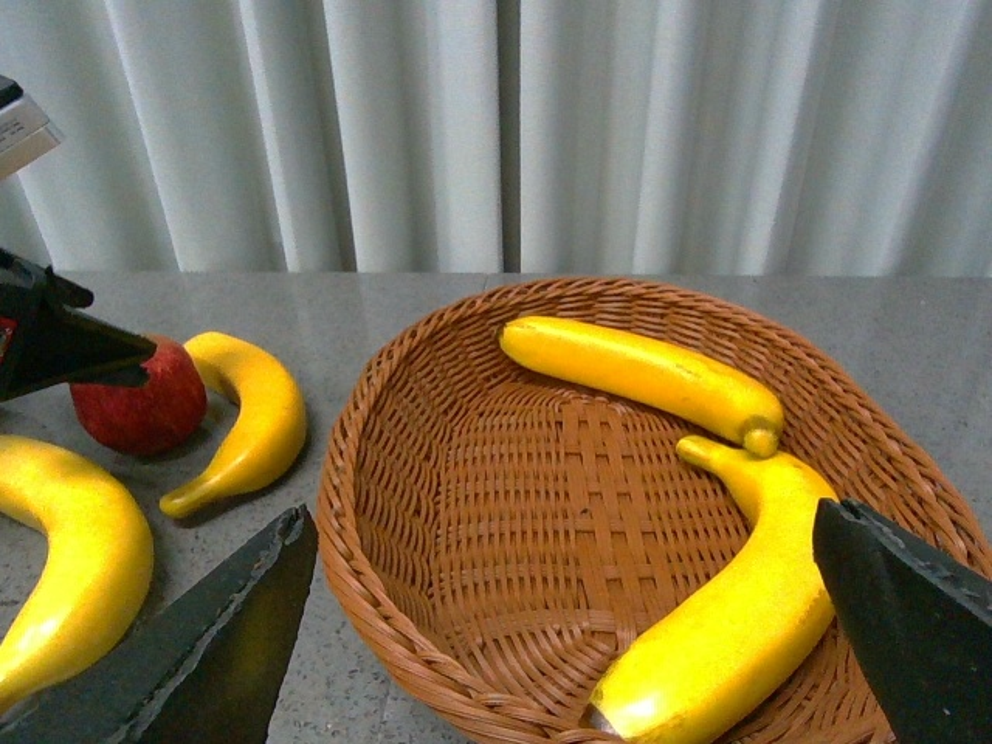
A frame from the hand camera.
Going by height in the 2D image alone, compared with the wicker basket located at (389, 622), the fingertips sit higher.
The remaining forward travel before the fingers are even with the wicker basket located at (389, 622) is 5cm.
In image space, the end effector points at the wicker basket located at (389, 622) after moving down.
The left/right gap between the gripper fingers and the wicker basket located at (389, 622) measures 4cm to the left.
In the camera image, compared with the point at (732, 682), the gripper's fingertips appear higher.
